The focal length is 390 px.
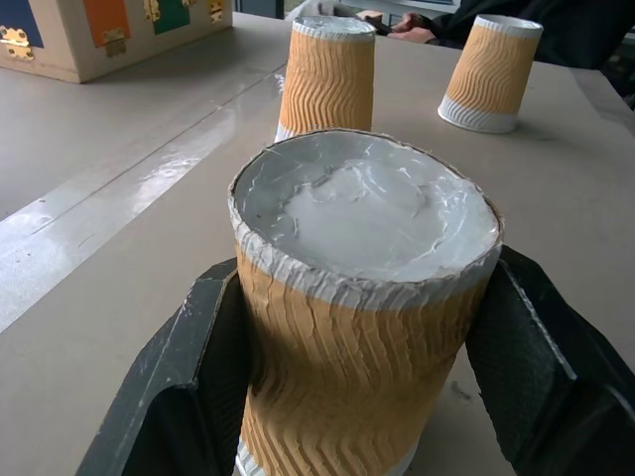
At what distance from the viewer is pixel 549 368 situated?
60mm

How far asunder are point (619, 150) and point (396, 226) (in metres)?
0.368

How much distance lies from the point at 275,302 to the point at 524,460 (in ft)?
0.167

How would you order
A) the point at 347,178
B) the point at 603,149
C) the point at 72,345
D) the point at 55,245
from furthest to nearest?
the point at 603,149, the point at 55,245, the point at 72,345, the point at 347,178

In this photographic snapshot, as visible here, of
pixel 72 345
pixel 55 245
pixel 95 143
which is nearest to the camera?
pixel 72 345

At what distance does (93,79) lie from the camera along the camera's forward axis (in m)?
0.361

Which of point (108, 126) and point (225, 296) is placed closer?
point (225, 296)

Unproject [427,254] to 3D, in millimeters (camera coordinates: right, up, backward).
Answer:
(20, -3, -72)

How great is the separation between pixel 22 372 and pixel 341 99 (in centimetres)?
21.6

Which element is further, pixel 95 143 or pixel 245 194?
pixel 95 143

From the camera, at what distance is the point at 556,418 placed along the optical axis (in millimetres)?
61

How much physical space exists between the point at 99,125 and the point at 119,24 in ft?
0.461

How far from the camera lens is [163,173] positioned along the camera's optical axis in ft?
0.827

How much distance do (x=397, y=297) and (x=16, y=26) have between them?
437 millimetres

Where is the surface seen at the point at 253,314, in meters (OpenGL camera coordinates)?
(-0.013, -0.015, -0.077)

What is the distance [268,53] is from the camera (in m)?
0.471

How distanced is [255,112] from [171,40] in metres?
0.197

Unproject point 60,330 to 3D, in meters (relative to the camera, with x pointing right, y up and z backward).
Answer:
(-0.102, -0.036, -0.153)

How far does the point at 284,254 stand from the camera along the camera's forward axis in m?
0.066

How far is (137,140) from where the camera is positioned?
28.3 centimetres

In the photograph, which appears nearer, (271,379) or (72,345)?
(271,379)

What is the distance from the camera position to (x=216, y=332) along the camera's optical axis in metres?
0.069

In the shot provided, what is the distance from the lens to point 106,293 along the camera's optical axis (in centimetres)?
17.0
